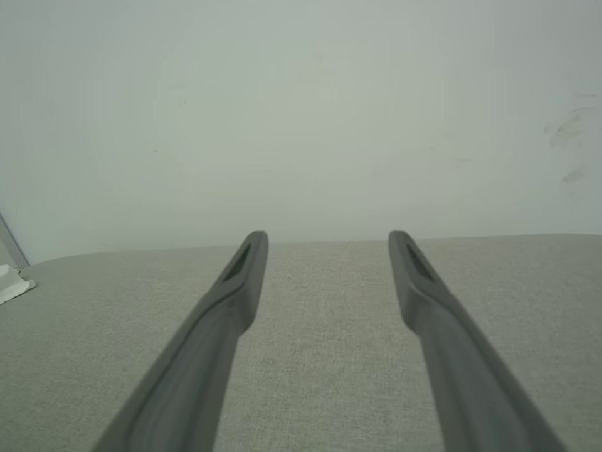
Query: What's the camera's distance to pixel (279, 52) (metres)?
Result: 0.570 metres.
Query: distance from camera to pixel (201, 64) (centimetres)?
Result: 61.6 centimetres.
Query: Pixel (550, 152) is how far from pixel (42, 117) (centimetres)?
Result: 112.3 centimetres.
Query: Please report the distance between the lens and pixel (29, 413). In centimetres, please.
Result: 27.8 centimetres.
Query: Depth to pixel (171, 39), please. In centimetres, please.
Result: 61.2 centimetres.
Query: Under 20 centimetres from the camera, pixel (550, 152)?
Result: No.
